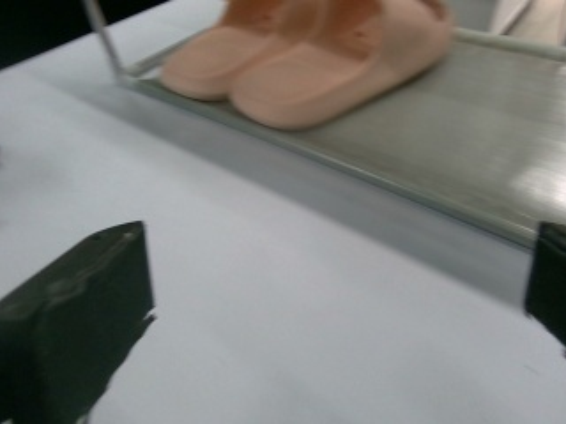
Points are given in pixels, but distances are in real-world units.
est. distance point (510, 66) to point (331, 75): 183 mm
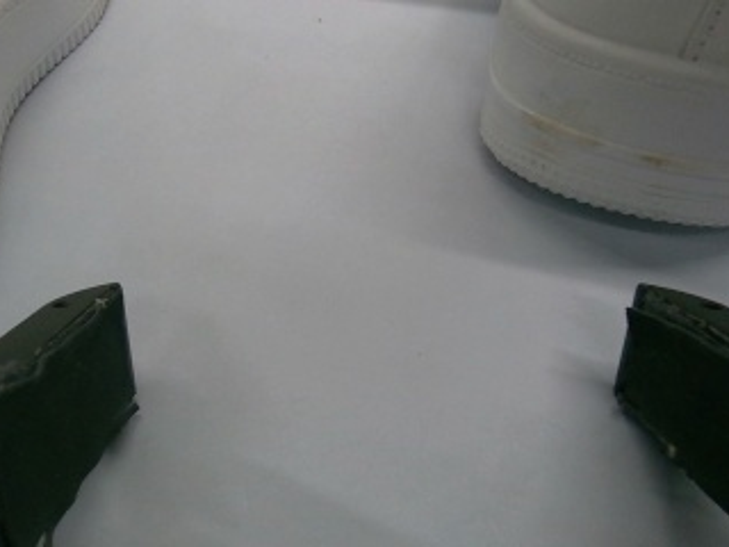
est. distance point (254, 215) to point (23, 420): 80 mm
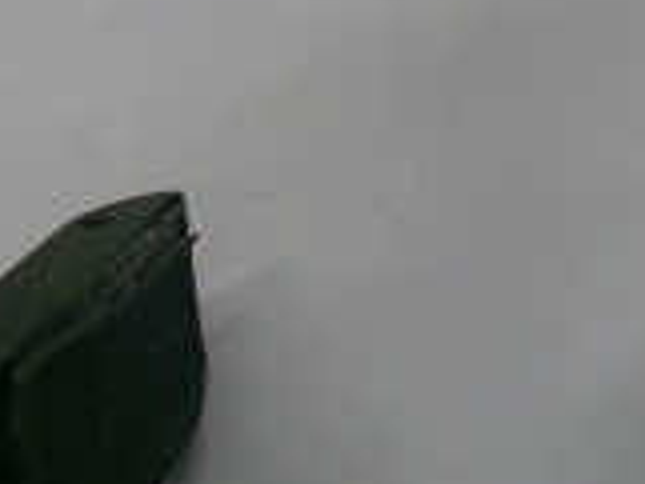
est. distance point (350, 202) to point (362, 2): 34 mm
